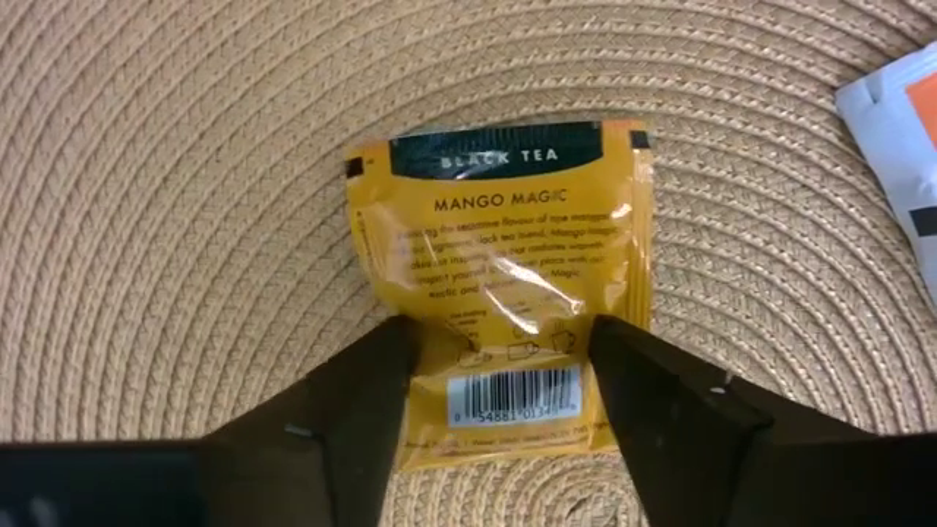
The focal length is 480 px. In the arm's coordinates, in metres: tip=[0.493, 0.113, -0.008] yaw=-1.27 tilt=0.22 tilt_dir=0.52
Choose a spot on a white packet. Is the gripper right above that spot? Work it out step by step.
White packet: at (886, 104)
Where the gripper would land: (511, 340)
Gap right in the image ≈ 0.070 m
Gap up in the image ≈ 0.050 m
Image right, in the arm's axes = (cos(yaw), sin(yaw)) = (cos(-1.27), sin(-1.27)) = (0.296, -0.955)
Image up, in the arm's axes = (-sin(yaw), cos(yaw)) = (0.955, 0.296)
Move = gap right × image right + gap up × image up = 0.070 × (0.296, -0.955) + 0.050 × (0.955, 0.296) = (0.068, -0.052) m
New position = tip + move = (0.493, 0.113) + (0.068, -0.052) = (0.561, 0.061) m
Length of the move = √(0.068² + (-0.052)²) = 0.086 m
Lined up (within 0.02 m)? 0.086 ≥ 0.02, so no
